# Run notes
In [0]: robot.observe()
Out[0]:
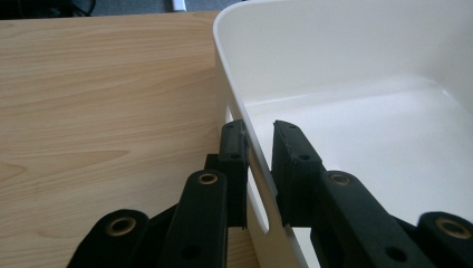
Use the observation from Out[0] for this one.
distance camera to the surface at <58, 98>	21.7 centimetres
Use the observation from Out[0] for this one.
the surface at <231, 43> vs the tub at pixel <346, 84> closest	The surface at <231, 43>
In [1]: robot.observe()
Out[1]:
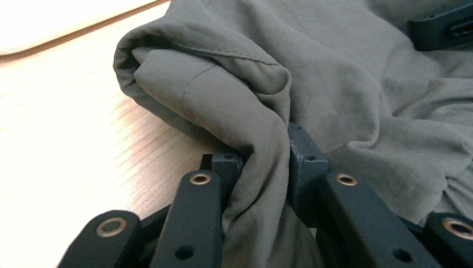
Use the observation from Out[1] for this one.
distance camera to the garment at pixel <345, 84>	10.9 centimetres
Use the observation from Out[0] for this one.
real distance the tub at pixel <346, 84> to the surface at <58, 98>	27.9 centimetres
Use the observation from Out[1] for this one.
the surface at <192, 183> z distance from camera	7.1 centimetres
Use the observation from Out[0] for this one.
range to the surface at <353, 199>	6.3 centimetres
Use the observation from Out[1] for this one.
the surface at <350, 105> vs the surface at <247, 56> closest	The surface at <247, 56>
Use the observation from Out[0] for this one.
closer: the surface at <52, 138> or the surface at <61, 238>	The surface at <61, 238>
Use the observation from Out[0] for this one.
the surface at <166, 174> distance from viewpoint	18.6 centimetres
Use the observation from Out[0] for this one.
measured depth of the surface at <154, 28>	28.7 centimetres
